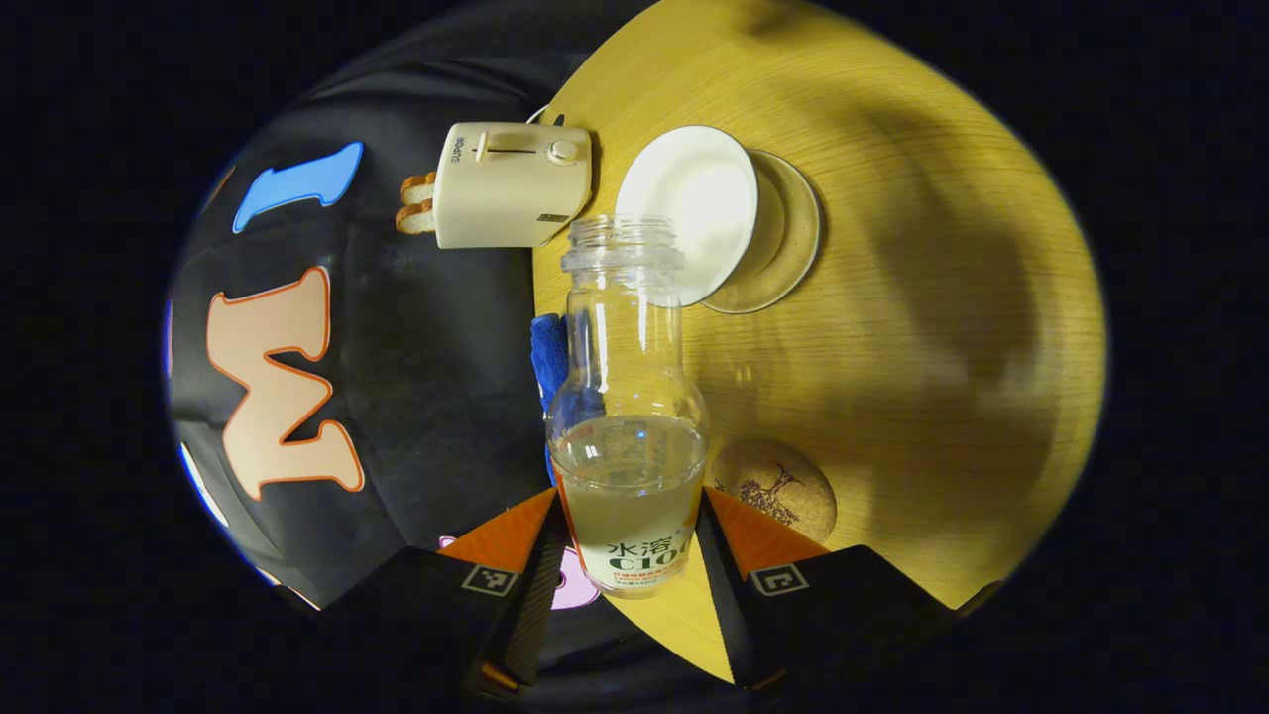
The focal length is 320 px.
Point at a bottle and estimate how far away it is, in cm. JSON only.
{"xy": [628, 417], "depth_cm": 9.3}
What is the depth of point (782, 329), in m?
0.139
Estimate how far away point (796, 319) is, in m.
0.132
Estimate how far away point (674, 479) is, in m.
0.095
